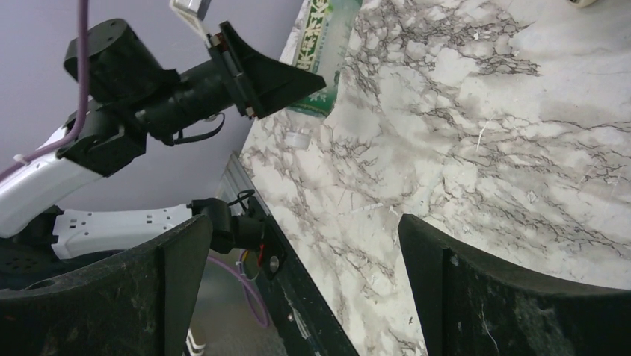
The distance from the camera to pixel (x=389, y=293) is 39.1 centimetres.
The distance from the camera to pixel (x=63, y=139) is 35.1 centimetres.
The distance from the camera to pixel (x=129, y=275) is 8.4 centimetres.
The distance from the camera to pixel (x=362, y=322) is 41.7 centimetres.
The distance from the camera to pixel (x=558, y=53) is 29.3 centimetres.
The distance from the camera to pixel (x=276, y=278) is 58.6 centimetres.
